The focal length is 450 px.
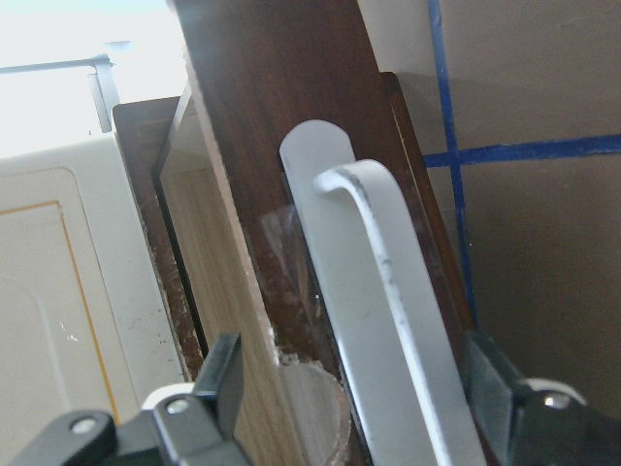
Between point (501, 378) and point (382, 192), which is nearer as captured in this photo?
point (501, 378)

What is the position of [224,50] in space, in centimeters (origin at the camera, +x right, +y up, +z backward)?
(-3.6, 6.9, -17.3)

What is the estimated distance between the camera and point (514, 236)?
11.44 inches

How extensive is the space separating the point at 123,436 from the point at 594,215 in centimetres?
24.0

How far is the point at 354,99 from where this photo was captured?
188 millimetres

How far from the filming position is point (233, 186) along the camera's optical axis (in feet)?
0.551

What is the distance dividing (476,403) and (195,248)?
0.606 ft

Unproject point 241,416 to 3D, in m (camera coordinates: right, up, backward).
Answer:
(-0.046, -0.110, -0.269)

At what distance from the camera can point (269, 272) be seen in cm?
16.7

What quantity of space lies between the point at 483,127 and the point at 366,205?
180 millimetres

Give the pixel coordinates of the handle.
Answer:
(387, 320)

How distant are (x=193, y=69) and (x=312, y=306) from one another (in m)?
0.099

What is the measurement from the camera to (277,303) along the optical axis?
0.547 feet

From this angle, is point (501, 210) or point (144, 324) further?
point (501, 210)

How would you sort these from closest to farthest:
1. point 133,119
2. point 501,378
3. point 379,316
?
point 501,378
point 379,316
point 133,119

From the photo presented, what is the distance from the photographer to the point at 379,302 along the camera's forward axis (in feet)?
0.534

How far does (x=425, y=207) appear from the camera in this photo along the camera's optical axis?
13.31 inches

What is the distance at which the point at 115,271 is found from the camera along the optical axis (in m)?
0.259
